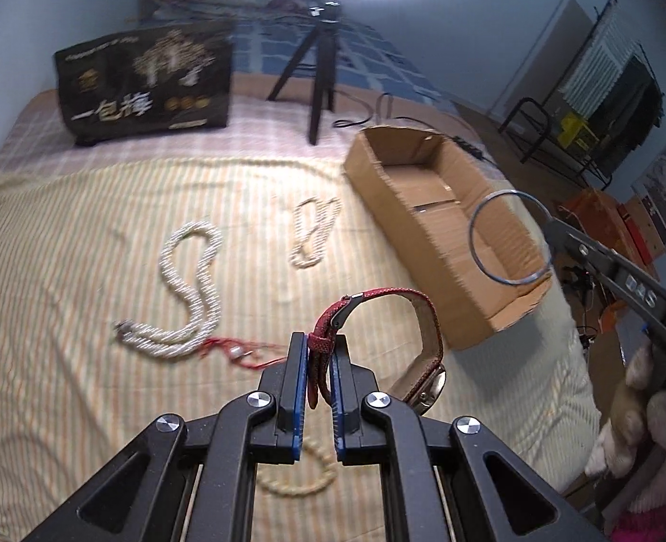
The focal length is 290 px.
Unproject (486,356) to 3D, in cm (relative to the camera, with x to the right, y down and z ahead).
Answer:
(17.0, 9.3, 28.3)

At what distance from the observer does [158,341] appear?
7.64 inches

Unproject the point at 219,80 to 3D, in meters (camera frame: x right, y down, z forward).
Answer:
(-0.135, -0.233, 0.284)

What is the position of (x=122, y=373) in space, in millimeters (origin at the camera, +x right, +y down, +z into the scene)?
(-160, 80, 173)

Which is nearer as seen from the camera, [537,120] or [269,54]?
[269,54]

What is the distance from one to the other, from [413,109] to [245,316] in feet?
1.83

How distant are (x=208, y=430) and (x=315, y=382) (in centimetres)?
5.4

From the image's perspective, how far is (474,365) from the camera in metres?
0.27

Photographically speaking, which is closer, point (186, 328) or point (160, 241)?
point (186, 328)

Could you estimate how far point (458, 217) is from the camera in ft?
1.23

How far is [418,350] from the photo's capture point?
0.26 meters

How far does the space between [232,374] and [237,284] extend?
0.08 metres

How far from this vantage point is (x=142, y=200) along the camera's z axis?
0.816 feet

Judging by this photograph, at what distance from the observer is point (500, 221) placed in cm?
34.5

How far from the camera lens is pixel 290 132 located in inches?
14.79

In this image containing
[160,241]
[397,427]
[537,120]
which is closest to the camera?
[397,427]

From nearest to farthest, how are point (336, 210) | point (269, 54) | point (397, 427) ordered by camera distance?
point (397, 427)
point (336, 210)
point (269, 54)

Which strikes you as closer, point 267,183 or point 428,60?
point 267,183

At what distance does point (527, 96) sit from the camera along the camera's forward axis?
5.265 feet

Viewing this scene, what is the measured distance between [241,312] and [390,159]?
281 millimetres

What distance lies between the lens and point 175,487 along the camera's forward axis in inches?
1.87

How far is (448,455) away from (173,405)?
0.638ft

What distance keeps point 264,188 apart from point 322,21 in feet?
0.77
